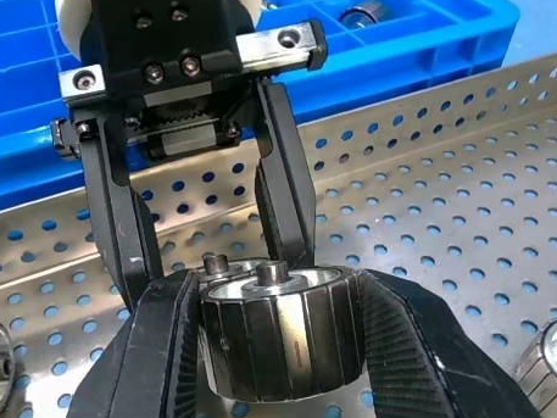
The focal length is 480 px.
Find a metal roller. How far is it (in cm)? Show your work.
Location: (283, 330)
Edges: (207, 338), (358, 322)
Apparent size = √((358 − 207)² + (338 − 322)²) = 152 px
True size ≈ 3.0 cm
Distance from the camera = focal length × true size ÷ apparent size = 480 × 3.0 ÷ 152 = 9.5 cm
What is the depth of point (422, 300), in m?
0.075
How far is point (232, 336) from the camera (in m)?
0.090
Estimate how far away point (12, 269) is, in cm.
20.6
